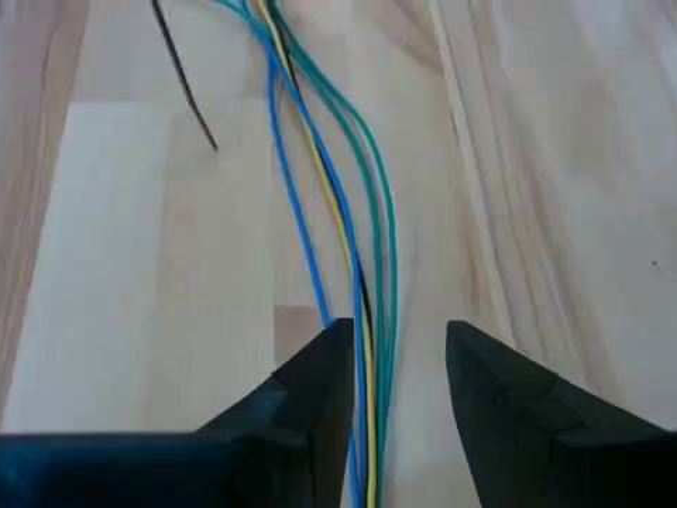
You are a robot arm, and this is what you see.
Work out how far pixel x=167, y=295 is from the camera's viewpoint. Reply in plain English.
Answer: 0.195 metres, roughly.
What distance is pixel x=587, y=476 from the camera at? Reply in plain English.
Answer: Depth: 0.050 metres.
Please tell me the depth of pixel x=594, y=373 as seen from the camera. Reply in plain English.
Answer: Roughly 0.198 metres.
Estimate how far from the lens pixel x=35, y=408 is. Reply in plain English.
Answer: Estimated at 0.174 metres.
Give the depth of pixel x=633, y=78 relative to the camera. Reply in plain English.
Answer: It's about 0.271 metres away.
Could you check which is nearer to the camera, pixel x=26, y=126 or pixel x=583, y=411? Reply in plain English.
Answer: Pixel x=583, y=411, by the look of it.
